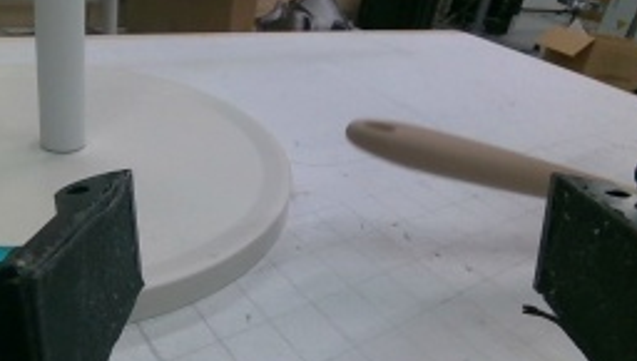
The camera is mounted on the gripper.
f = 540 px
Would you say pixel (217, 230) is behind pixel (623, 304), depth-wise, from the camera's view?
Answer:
Yep.
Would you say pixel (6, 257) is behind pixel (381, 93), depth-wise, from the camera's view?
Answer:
Nope.
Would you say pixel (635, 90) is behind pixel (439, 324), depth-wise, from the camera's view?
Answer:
Yep.
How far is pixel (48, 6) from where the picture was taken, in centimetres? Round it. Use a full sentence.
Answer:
The camera depth at pixel (48, 6) is 20 cm.
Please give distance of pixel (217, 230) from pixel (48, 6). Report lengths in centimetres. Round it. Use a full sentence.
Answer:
The straight-line distance between pixel (217, 230) and pixel (48, 6) is 11 cm.
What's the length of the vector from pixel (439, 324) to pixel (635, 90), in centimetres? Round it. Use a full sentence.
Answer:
A string stretched from pixel (439, 324) to pixel (635, 90) would measure 311 cm.
